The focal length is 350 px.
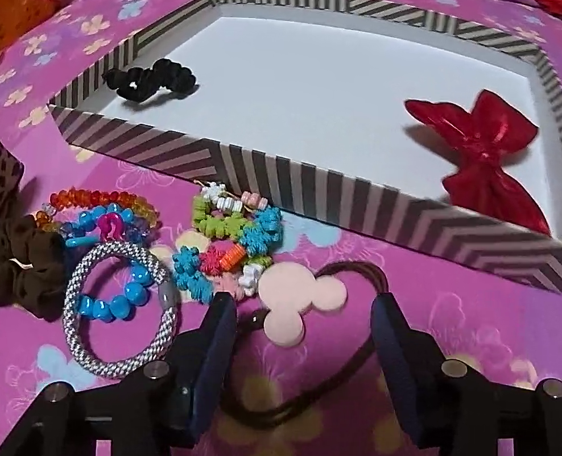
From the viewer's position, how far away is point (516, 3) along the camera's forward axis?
15.88 inches

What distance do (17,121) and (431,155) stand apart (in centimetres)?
35.7

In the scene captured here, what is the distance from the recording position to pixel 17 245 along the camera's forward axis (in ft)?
0.47

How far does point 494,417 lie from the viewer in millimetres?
53

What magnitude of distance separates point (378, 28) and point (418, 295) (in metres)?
0.25

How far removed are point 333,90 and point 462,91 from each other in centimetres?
10.1

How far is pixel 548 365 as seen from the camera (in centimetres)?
11.2

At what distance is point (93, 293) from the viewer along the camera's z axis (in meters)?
0.15

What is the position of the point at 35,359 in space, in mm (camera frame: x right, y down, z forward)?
(-119, 64, 130)

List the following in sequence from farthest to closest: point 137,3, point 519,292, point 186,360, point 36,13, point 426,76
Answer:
point 36,13 > point 137,3 > point 426,76 > point 519,292 > point 186,360

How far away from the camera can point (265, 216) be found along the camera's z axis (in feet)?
0.51

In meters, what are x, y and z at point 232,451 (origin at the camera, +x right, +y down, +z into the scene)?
(-0.019, 0.082, 0.109)

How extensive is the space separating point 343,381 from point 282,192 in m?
0.09

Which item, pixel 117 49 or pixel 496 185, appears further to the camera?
pixel 117 49

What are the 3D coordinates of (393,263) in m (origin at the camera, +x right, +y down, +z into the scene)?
(0.050, 0.016, 0.151)

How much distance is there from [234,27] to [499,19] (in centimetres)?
35.5

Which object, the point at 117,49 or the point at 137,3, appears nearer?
the point at 117,49

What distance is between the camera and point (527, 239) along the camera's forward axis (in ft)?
0.37

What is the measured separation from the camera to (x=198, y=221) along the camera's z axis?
16.4cm

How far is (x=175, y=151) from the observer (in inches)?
6.52

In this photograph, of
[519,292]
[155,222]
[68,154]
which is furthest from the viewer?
[68,154]

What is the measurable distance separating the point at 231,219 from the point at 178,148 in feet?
0.14

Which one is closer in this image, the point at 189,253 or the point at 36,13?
the point at 189,253
